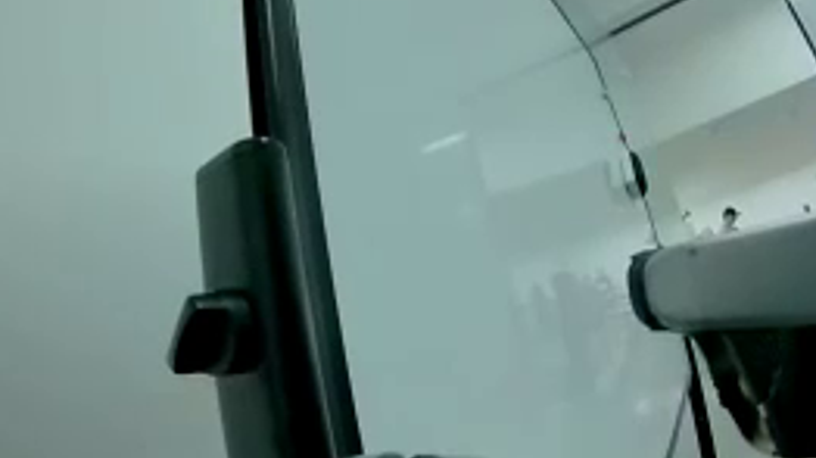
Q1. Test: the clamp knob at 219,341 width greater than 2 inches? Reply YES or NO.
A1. NO

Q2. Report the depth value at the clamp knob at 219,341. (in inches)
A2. 5

